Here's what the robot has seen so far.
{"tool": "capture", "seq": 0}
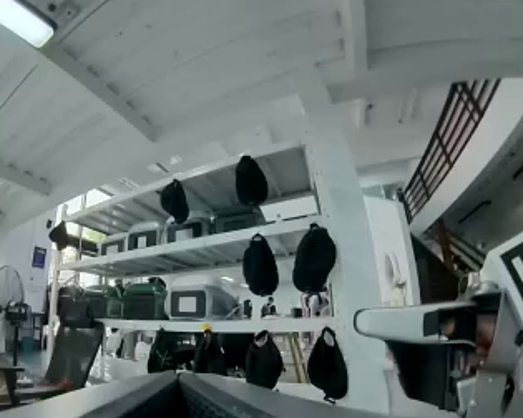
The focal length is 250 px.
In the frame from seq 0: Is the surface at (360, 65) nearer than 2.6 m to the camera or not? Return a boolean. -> True
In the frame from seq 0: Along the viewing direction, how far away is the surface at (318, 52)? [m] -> 1.97
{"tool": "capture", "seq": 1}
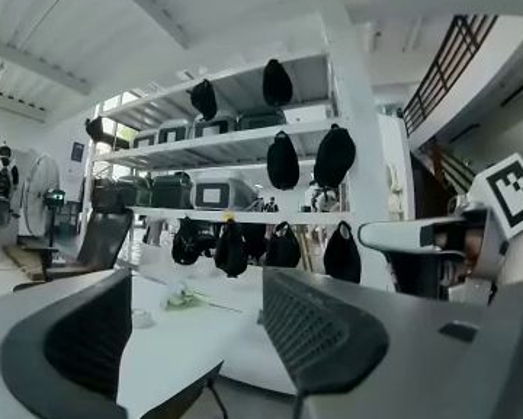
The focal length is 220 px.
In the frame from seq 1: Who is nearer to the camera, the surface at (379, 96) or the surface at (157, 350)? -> surface at (157, 350)
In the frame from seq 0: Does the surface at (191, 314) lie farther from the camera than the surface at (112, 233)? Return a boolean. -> False
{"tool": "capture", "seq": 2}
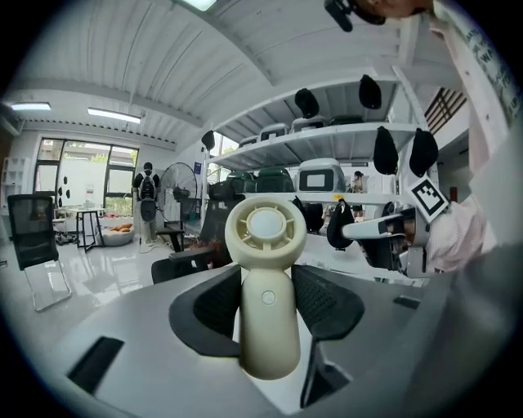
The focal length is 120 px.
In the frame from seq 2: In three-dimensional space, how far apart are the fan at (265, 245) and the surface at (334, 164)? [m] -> 0.80
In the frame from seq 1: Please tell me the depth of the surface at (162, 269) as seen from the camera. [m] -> 1.26
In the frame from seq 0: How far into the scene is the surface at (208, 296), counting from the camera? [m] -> 1.18
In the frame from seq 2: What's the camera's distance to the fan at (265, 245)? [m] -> 0.09
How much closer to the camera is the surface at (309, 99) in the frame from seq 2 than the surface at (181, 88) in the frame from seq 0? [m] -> 1.43
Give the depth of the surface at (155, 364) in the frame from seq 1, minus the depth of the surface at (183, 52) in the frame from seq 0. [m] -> -1.32
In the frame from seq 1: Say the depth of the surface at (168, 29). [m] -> 1.51
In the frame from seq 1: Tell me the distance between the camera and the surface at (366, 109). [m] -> 1.34
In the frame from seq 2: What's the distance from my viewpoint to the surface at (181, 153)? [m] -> 3.61
